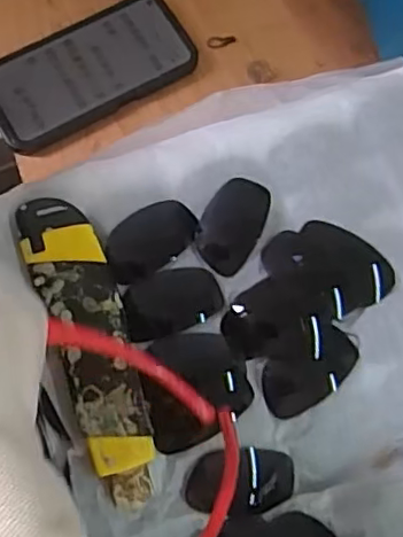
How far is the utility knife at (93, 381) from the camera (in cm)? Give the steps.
Edge pixels: (41, 198), (146, 501)
Real size across the line of sight ≈ 16.1 cm
Size in pixels = sqrt((146 - 41)^2 + (501 - 198)^2) = 321 px
Focal length ≈ 680 px
Distance from the camera = focal length * real size / size in pixels = 680 * 16.1 / 321 = 34.1 cm
